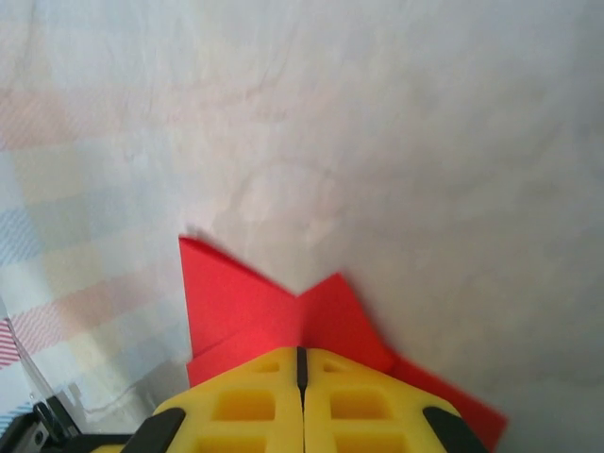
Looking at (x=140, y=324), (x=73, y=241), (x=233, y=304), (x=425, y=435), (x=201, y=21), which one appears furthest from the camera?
(x=73, y=241)

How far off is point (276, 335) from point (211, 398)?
34mm

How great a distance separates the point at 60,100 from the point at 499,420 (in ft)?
0.603

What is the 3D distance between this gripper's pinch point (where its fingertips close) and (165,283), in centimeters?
7.0

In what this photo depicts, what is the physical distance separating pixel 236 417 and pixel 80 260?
17.5 cm

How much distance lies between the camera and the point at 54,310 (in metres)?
0.303

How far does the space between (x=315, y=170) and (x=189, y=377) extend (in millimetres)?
108

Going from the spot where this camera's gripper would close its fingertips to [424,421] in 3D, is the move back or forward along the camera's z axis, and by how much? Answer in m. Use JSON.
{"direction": "back", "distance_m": 0.035}

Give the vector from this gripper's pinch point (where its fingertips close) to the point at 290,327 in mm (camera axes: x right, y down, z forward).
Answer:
(-3, -10, 1)

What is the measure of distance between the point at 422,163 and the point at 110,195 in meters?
0.130

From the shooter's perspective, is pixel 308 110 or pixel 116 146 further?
pixel 116 146

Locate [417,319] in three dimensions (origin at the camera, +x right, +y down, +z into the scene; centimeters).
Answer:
(2.2, 1.7, 6.9)

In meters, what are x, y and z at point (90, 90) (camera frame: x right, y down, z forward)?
(-0.075, -0.050, 0.132)

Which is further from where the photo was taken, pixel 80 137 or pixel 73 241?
pixel 73 241

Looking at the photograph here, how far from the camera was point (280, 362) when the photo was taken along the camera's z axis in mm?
81

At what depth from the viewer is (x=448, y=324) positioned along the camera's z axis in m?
0.065

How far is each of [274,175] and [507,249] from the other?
48 mm

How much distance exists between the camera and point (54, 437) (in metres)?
0.183

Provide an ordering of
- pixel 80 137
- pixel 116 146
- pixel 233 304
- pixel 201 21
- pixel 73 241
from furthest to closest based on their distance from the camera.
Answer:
pixel 73 241 → pixel 80 137 → pixel 116 146 → pixel 233 304 → pixel 201 21

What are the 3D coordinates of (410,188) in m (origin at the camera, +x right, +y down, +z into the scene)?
(0.019, -0.007, 0.062)

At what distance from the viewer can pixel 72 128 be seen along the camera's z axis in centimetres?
15.5

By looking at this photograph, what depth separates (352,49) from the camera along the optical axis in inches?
2.41

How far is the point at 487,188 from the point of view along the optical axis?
0.176 feet

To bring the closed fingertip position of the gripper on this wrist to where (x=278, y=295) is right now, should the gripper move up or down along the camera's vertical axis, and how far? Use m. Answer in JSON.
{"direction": "up", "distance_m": 0.018}

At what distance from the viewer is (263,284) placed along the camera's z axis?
9.6cm

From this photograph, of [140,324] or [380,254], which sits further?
[140,324]

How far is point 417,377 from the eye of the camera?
7.3 cm
